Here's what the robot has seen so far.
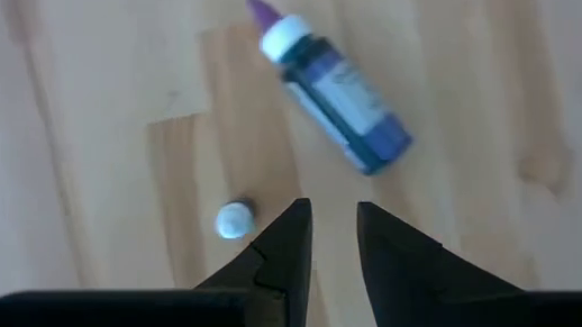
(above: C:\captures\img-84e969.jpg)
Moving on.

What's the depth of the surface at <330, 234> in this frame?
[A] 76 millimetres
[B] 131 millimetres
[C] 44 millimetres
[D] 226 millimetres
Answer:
D
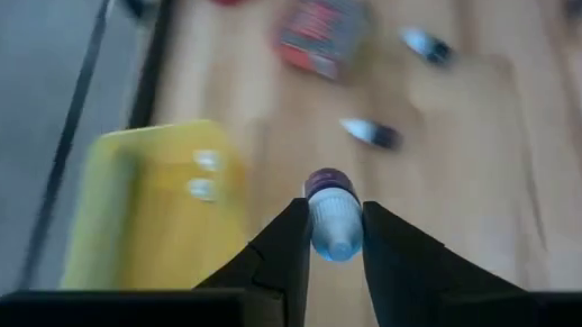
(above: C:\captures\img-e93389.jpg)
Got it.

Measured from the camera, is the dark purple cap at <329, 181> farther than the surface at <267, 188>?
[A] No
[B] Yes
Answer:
A
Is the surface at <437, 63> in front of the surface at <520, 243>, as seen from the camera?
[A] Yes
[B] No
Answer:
B
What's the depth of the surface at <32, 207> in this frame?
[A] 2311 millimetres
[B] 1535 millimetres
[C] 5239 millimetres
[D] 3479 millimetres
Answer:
B
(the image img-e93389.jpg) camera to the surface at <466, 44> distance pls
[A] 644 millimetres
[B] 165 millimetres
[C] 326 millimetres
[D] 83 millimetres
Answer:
C
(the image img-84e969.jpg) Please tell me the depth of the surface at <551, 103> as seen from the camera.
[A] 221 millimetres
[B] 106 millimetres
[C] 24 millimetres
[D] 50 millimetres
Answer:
A
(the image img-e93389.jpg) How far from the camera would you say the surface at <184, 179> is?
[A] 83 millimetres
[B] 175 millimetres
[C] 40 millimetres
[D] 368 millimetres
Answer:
D
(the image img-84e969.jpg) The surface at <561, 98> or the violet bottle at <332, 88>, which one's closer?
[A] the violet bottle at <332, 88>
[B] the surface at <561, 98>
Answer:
A
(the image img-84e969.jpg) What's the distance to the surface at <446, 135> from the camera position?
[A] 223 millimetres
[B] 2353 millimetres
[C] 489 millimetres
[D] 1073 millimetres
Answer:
A
